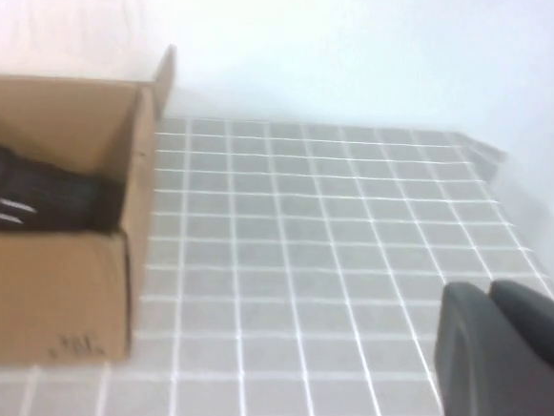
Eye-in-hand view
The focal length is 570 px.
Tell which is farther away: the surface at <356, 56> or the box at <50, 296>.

the surface at <356, 56>

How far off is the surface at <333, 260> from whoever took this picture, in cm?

53.3 cm

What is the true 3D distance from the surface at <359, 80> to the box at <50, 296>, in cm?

48.1 cm

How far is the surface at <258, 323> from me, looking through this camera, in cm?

45.9 cm

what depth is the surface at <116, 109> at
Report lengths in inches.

19.7 in

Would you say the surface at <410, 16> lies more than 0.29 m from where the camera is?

yes

